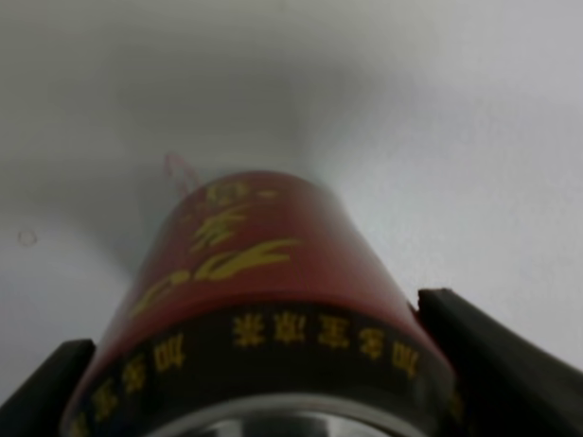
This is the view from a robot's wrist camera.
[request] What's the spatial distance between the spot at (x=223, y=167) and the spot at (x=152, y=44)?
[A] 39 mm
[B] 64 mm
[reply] [A]
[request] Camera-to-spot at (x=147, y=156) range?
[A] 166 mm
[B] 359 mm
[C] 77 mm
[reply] [A]
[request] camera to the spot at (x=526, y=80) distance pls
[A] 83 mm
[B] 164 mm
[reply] [B]
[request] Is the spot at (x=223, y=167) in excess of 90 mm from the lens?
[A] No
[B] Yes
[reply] [B]
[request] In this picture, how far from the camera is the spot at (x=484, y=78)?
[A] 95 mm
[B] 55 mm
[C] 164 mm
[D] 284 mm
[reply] [C]
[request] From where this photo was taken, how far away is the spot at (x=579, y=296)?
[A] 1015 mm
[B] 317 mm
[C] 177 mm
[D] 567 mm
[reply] [C]
